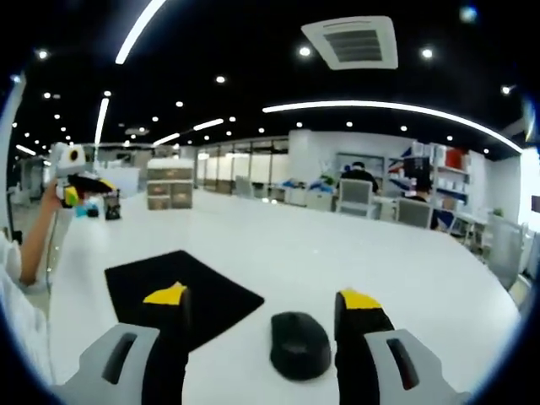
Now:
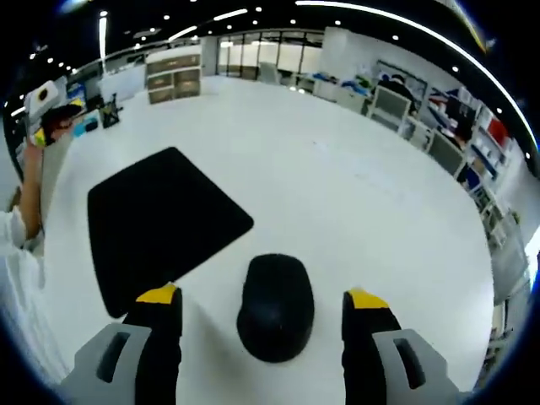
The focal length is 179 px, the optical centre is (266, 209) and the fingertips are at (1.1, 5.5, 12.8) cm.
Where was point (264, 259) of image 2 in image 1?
[280, 315]
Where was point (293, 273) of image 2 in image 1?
[309, 320]
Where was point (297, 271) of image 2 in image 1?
[311, 320]
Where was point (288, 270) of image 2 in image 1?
[305, 318]
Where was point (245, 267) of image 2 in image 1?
[267, 324]
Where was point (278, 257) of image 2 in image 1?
[295, 312]
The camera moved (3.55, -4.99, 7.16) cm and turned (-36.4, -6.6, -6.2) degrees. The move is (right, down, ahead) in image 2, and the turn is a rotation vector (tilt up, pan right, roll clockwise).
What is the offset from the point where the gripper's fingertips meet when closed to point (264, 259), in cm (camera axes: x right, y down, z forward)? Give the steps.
Match in image 1: (280, 315)
Lens distortion: too large to triangulate
Depth ≈ 15.3 cm
Right of the camera = (x − centre x) × depth ÷ focal length = (264 − 266) × 15.3 ÷ 179 = -0.2 cm
Down from the camera = (y − centre y) × depth ÷ focal length = (259 − 209) × 15.3 ÷ 179 = 4.3 cm
Offset = (right, down, depth) − fingertips = (-0.2, 4.3, 15.3) − (1.1, 5.5, 12.8) = (-1.3, -1.2, 2.5) cm
Between the fingers? no
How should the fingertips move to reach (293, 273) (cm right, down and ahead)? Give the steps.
Match in image 1: (309, 320)
Lens distortion: too large to triangulate
Depth ≈ 13.9 cm
Right of the camera ≈ 2.2 cm
Down from the camera ≈ 5.3 cm
Offset = (right, down, depth) − fingertips = (2.2, 5.3, 13.9) − (1.1, 5.5, 12.8) = (1.1, -0.2, 1.1) cm
Between the fingers? maybe
